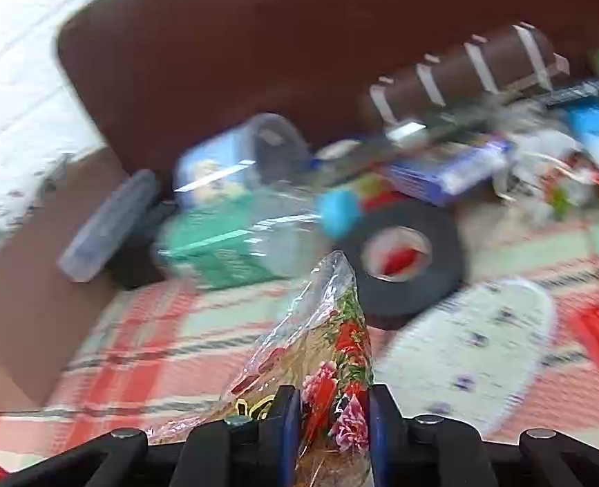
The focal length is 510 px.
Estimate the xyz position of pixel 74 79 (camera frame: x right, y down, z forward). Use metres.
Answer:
(-0.232, -0.169, 0.475)

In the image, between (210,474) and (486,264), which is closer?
(210,474)

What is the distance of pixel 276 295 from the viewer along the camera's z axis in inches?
13.89

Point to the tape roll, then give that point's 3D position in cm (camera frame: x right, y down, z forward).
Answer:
(403, 259), at (6.0, 0.9, 29.5)

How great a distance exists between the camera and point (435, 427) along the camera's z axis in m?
0.092

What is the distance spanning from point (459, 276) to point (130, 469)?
22.5 centimetres

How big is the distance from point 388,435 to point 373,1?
0.353m

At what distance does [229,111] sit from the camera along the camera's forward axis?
0.453m

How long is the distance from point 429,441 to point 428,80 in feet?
1.029

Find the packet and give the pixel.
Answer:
[328, 366]

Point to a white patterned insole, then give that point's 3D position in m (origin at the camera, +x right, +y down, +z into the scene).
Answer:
(474, 343), at (0.085, 0.048, 0.238)

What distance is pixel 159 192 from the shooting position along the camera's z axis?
1.723 ft

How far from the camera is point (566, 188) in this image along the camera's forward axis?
0.876ft

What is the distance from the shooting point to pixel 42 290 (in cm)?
41.2

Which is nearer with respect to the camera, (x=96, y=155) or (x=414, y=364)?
(x=414, y=364)

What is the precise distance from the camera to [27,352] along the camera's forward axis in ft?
1.256

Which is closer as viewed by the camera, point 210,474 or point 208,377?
point 210,474

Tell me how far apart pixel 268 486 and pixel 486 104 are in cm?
28.8

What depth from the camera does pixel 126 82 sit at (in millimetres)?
463

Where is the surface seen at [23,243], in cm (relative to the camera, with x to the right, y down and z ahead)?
(-24.1, -0.4, 40.3)
